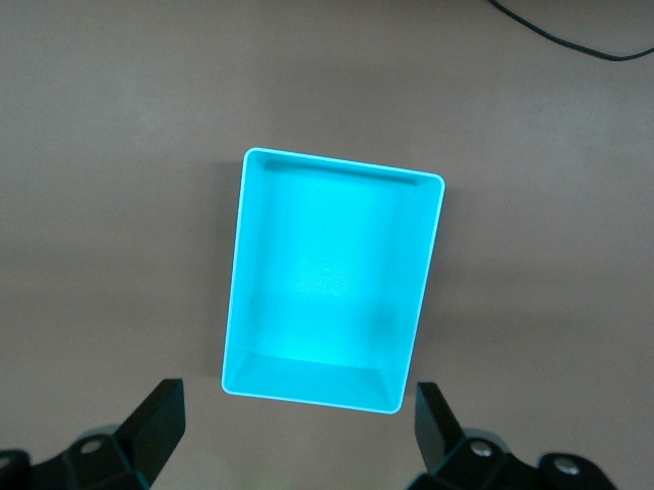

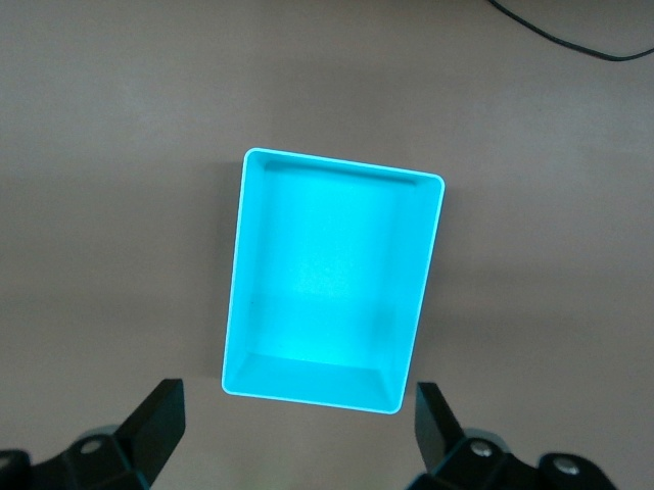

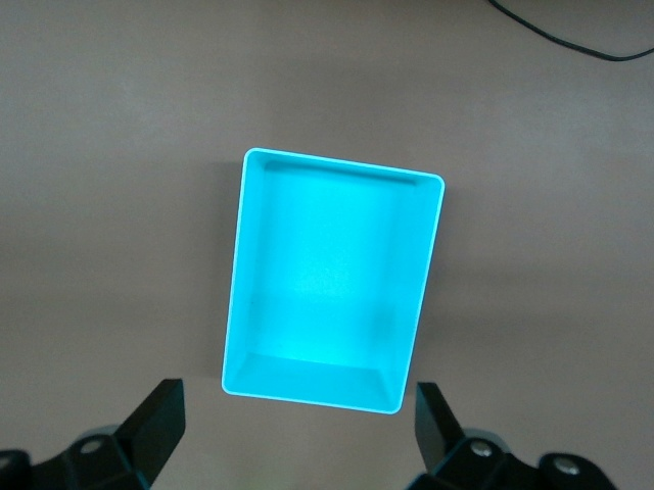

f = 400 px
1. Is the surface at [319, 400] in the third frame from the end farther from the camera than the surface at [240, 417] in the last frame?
no
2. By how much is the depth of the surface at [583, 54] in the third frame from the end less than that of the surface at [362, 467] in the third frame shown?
0.111 m
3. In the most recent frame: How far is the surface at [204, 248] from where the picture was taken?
0.579 m
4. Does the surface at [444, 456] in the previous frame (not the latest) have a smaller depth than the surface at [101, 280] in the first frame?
yes
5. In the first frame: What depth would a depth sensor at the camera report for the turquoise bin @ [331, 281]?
0.584 m
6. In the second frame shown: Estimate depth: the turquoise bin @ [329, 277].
0.583 m
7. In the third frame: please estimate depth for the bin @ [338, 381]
0.564 m
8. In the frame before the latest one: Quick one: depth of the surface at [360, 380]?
0.574 m
